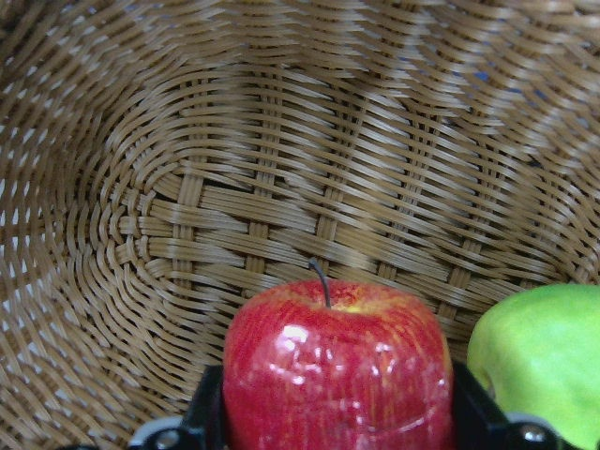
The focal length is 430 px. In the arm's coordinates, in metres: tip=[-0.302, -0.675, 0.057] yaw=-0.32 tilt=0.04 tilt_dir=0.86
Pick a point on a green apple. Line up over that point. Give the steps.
Green apple: pixel (538, 356)
Where the gripper would land: (335, 384)
Error right in the picture: about 0.070 m
Error up in the picture: about 0.013 m
Picture right, in the arm's axes = (cos(yaw), sin(yaw)) = (cos(-0.32), sin(-0.32)) = (0.949, -0.315)
Picture up, in the arm's axes = (-sin(yaw), cos(yaw)) = (0.315, 0.949)
Move = error right * picture right + error up * picture up = 0.070 * (0.949, -0.315) + 0.013 * (0.315, 0.949) = (0.071, -0.010) m
Goal = tip + move = (-0.302, -0.675) + (0.071, -0.010) = (-0.231, -0.685) m
Length of the move = sqrt(0.071^2 + (-0.010)^2) = 0.072 m
Lined up before the move (within 0.02 m)? 0.072 >= 0.02, so no
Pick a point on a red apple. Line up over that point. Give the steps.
Red apple: pixel (337, 370)
Where the gripper would land: (335, 384)
Error right in the picture: about -0.003 m
Error up in the picture: about 0.022 m
Picture right, in the arm's axes = (cos(yaw), sin(yaw)) = (cos(-0.32), sin(-0.32)) = (0.949, -0.315)
Picture up, in the arm's axes = (-sin(yaw), cos(yaw)) = (0.315, 0.949)
Move = error right * picture right + error up * picture up = -0.003 * (0.949, -0.315) + 0.022 * (0.315, 0.949) = (0.004, 0.022) m
Goal = tip + move = (-0.302, -0.675) + (0.004, 0.022) = (-0.298, -0.653) m
Length of the move = sqrt(0.004^2 + 0.022^2) = 0.022 m
Lined up before the move (within 0.02 m)? 0.022 >= 0.02, so no
